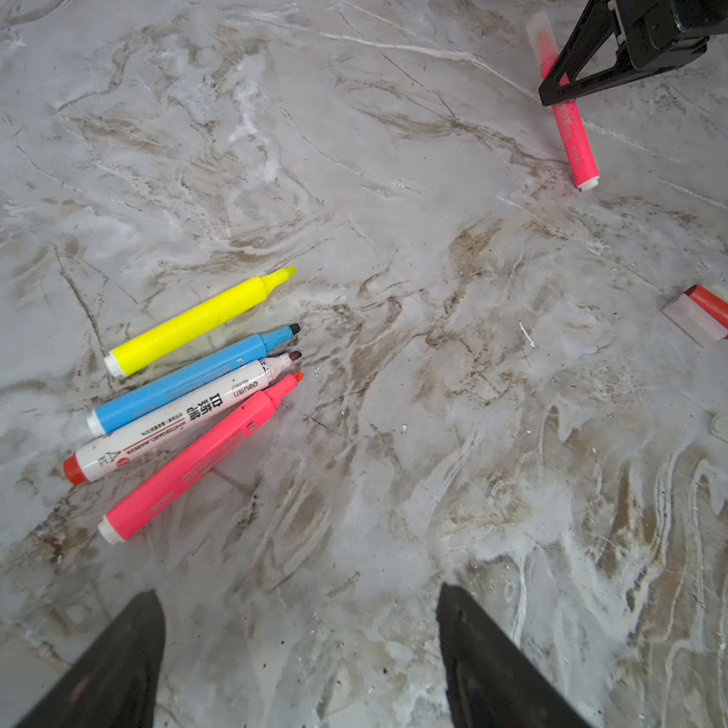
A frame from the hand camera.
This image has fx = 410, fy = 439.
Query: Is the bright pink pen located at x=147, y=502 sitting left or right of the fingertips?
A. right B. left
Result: B. left
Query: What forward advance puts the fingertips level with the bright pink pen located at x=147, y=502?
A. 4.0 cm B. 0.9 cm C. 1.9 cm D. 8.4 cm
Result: D. 8.4 cm
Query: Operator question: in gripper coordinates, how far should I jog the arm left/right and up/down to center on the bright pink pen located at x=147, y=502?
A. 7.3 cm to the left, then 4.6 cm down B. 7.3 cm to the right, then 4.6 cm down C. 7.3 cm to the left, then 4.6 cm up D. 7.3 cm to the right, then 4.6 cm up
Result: A. 7.3 cm to the left, then 4.6 cm down
